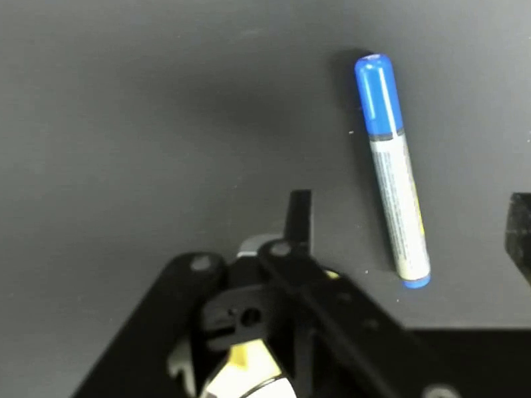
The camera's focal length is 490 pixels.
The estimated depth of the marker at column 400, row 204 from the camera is 0.256 metres.
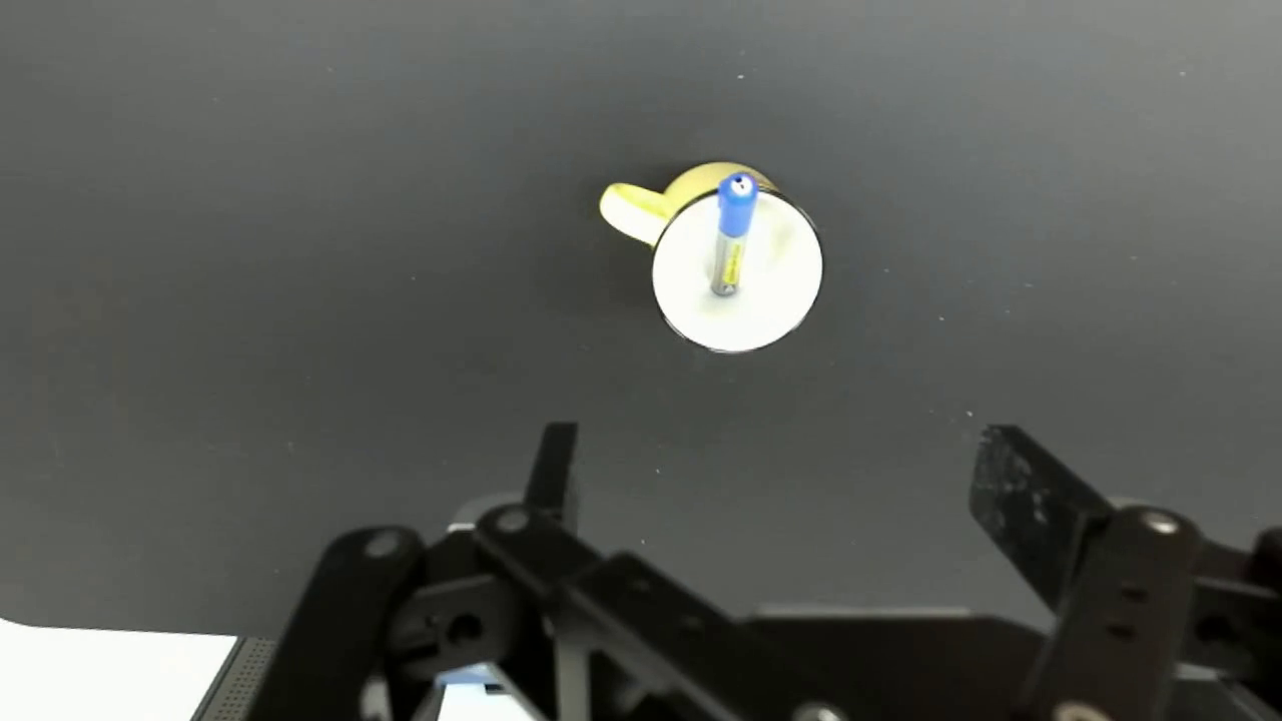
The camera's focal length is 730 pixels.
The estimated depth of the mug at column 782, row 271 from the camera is 0.403 metres.
